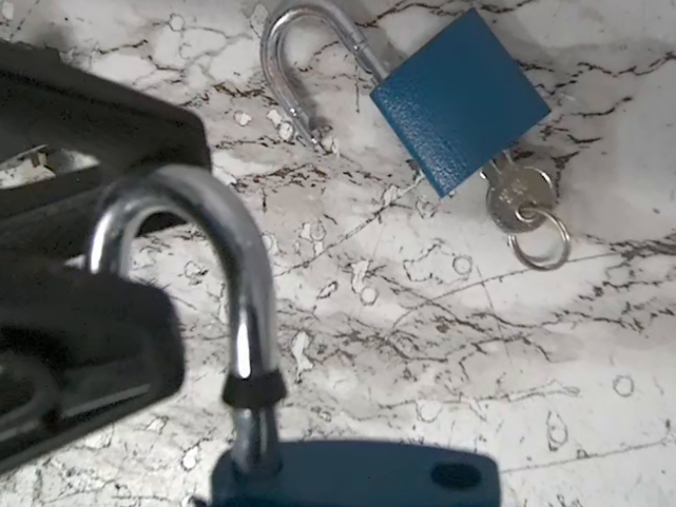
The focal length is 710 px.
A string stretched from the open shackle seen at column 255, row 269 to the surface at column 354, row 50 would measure 12.6 centimeters.
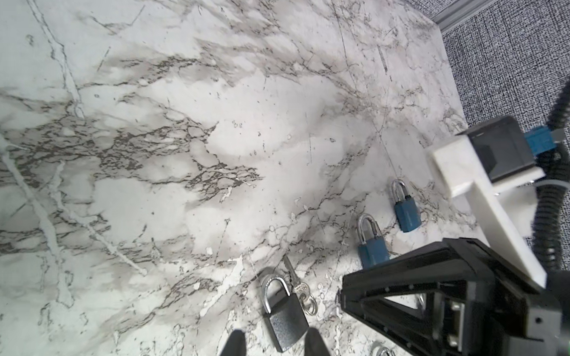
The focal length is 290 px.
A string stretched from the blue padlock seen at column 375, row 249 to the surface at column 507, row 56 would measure 58.5 centimeters.
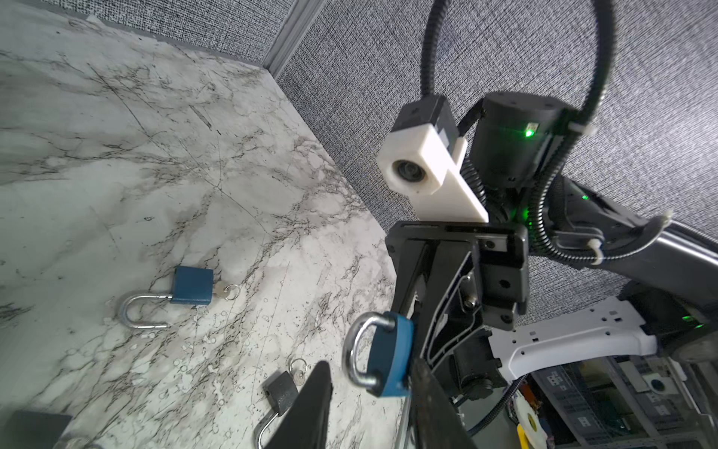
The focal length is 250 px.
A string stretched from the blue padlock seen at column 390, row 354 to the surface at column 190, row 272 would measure 24.8 centimeters.
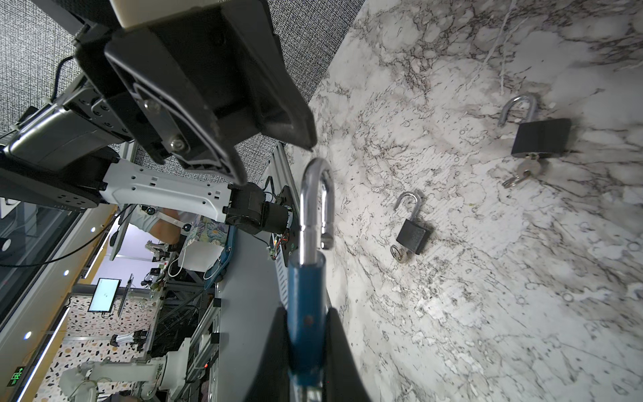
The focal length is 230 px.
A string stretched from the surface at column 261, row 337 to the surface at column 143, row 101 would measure 51.0 centimeters.
